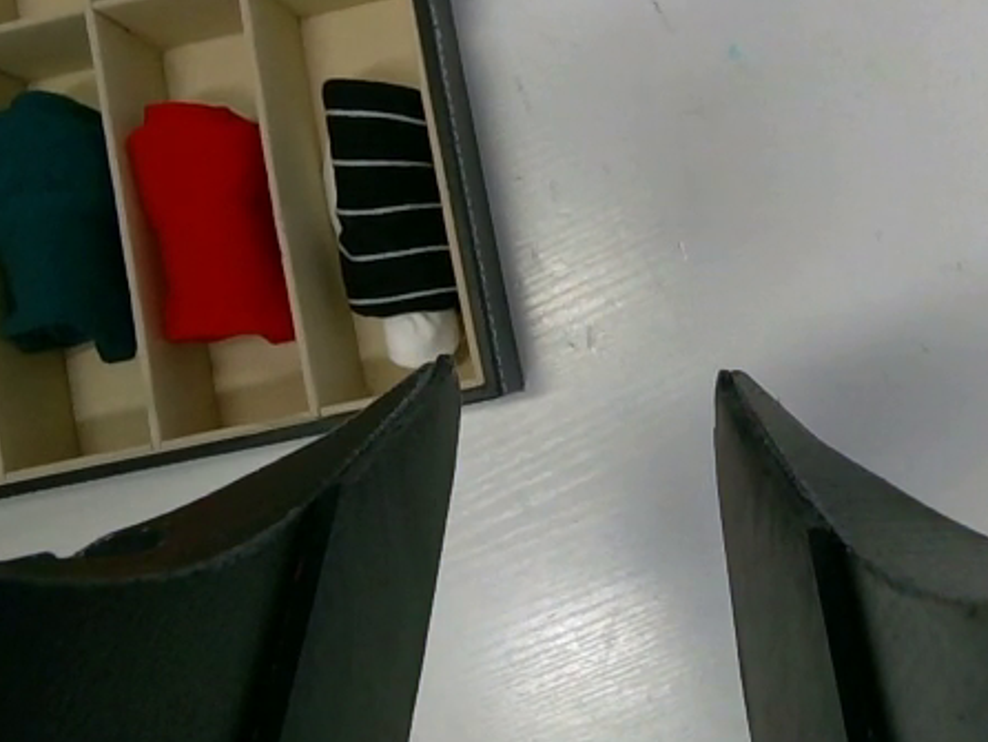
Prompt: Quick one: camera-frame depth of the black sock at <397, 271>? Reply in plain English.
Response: Along the camera's viewing axis, the black sock at <397, 271> is 12.1 inches out.

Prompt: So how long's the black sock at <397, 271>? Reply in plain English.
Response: Judging from the image, the black sock at <397, 271> is about 3.2 inches long.

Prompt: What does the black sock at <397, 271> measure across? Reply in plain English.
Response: The real-world width of the black sock at <397, 271> is close to 1.4 inches.

